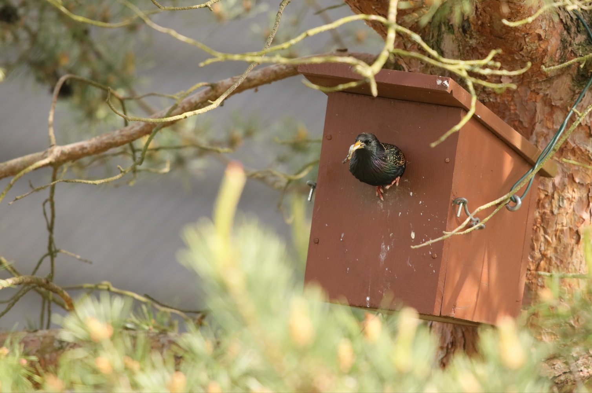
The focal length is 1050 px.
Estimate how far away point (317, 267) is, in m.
1.309
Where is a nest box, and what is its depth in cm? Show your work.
Position in the image: (419, 201)
Edges: (348, 66), (471, 324)
Apparent span = sqrt((471 - 348)^2 + (324 - 66)^2) = 286 px
True span: about 35.2 cm
Depth = focal length * true span / apparent span = 1050 * 35.2 / 286 = 129.2 cm
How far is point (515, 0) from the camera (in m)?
1.271
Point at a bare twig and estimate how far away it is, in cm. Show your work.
Position in the image: (135, 296)
Edges: (64, 287), (203, 312)
Apparent span = sqrt((203 - 64)^2 + (312 - 287)^2) = 141 px
True span: about 22.1 cm
Depth = focal length * true span / apparent span = 1050 * 22.1 / 141 = 164.6 cm
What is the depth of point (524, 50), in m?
1.363
